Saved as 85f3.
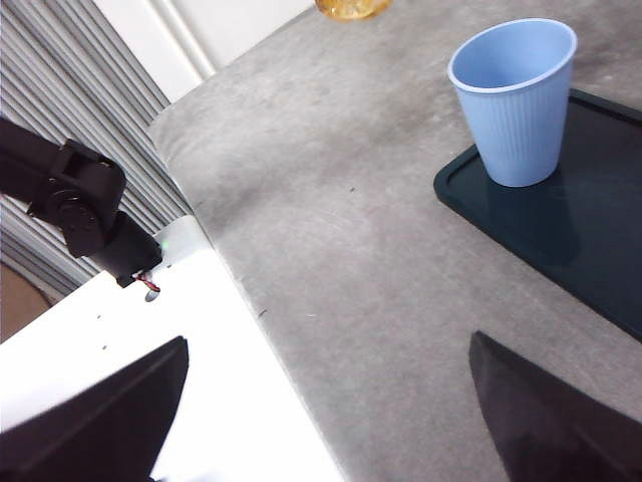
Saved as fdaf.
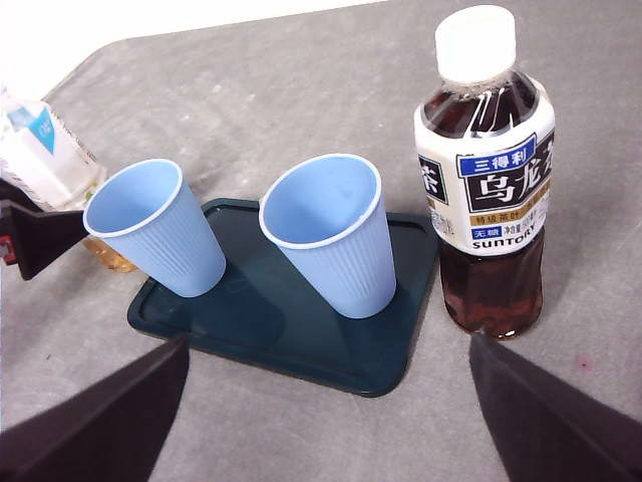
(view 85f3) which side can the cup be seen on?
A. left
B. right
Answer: B
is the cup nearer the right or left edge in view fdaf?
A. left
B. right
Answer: A
